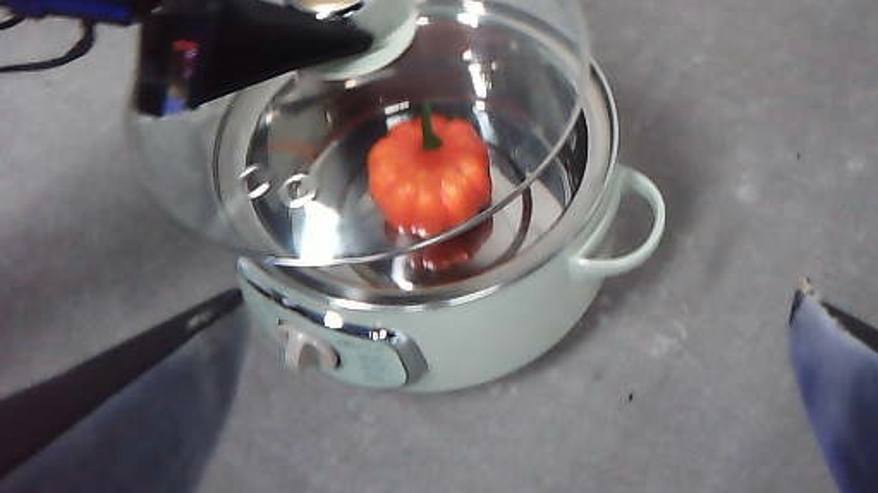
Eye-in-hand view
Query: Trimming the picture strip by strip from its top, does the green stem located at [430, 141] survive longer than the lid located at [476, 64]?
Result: yes
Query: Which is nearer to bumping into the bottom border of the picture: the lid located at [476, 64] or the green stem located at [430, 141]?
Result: the green stem
